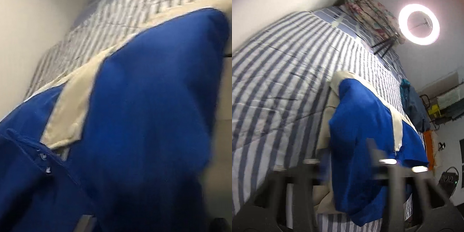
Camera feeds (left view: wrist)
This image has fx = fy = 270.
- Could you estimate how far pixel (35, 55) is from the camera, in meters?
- 0.765 m from the camera.
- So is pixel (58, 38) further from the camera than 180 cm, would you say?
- no
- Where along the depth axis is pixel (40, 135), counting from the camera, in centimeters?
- About 26.0 cm.
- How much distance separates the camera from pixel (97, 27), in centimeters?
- 59.2 cm, roughly.
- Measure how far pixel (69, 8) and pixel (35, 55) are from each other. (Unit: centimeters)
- I'd say 25.2 cm.
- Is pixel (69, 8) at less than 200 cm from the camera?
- yes
